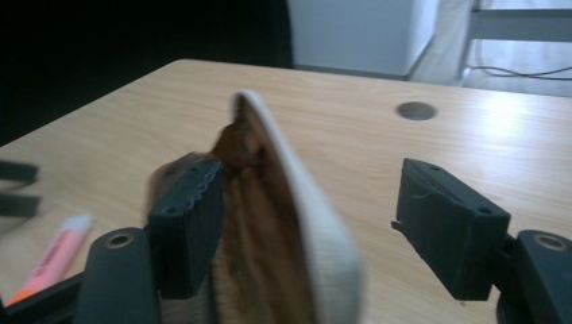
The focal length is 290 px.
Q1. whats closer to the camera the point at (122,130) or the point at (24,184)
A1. The point at (24,184)

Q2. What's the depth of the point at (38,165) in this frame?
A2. About 40.4 cm

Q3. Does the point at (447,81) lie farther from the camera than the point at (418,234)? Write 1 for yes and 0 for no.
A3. 1

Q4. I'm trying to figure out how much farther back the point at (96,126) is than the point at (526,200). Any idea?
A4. About 22.5 cm

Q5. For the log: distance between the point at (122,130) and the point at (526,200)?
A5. About 51.0 cm

